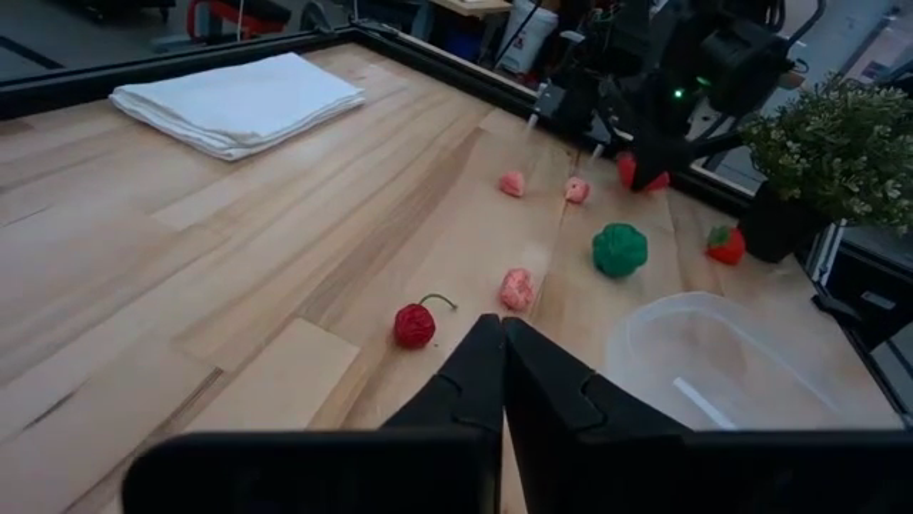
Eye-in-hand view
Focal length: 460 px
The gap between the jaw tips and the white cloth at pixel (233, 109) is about 40 centimetres.
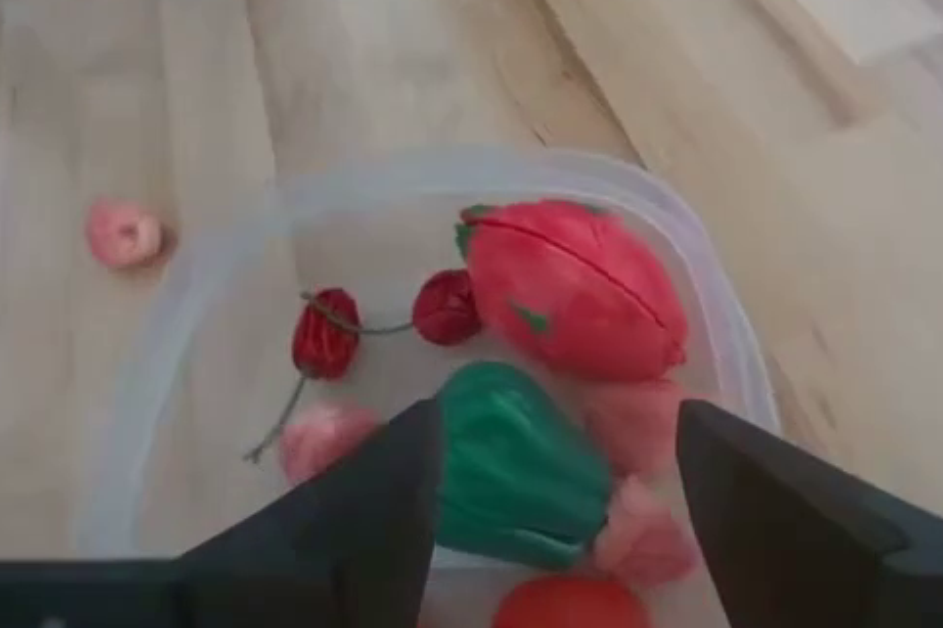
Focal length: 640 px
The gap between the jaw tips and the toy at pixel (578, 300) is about 6 centimetres.
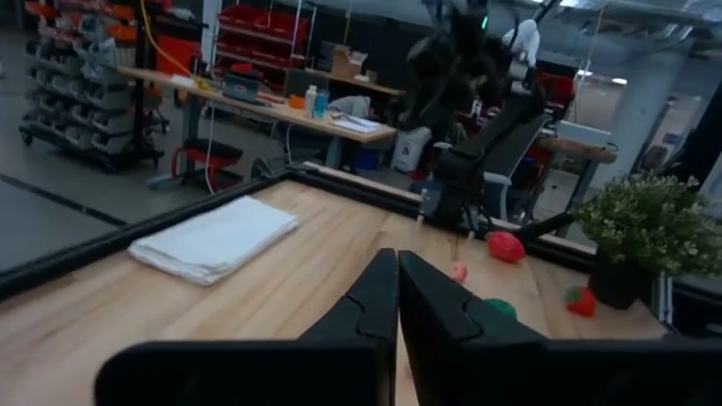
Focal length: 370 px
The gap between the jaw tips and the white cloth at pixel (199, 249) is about 41 centimetres.
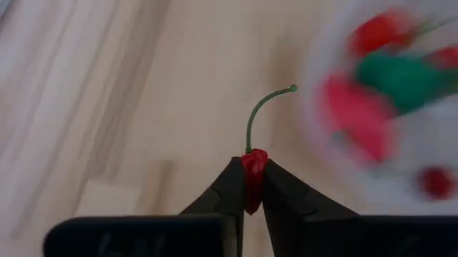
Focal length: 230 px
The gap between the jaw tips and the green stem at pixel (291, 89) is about 11 centimetres.
